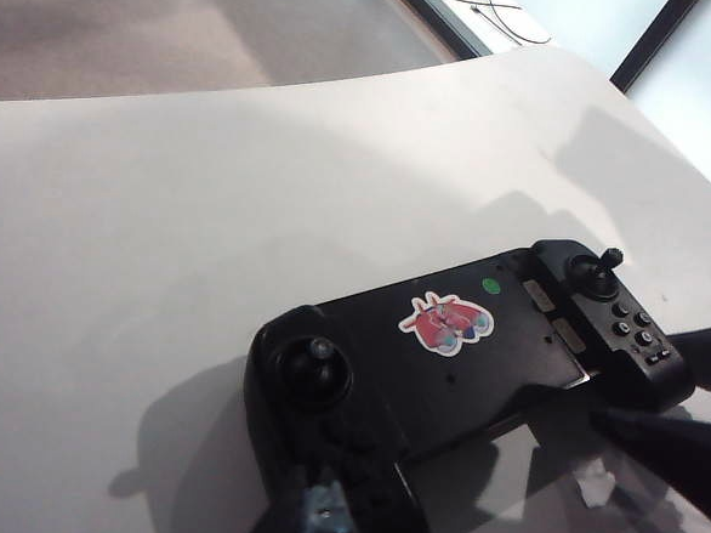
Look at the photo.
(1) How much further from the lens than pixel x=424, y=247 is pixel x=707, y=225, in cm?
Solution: Approximately 10.3 cm
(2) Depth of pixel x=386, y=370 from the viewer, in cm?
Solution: Approximately 23.6 cm
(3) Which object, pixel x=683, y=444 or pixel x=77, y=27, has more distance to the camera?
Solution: Pixel x=77, y=27
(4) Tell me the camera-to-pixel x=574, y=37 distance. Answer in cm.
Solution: Approximately 146.0 cm
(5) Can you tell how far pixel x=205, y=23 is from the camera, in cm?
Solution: Approximately 154.6 cm
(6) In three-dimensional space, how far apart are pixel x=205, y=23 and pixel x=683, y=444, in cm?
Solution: Approximately 161.1 cm
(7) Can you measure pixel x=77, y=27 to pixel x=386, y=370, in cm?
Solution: Approximately 148.5 cm
